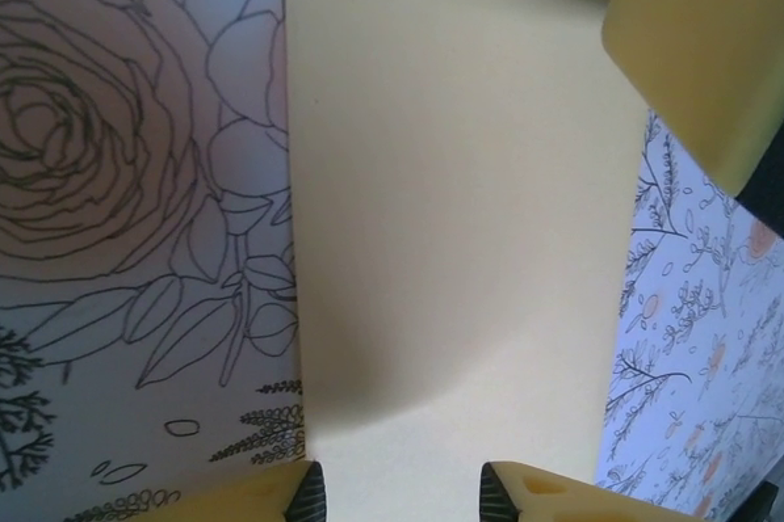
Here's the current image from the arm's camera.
In the gripper's forward direction, the gap from the tips to the paper at pixel (708, 407) measures fourteen centimetres.
The lateral correction needed for the paper at pixel (708, 407) is to the right.
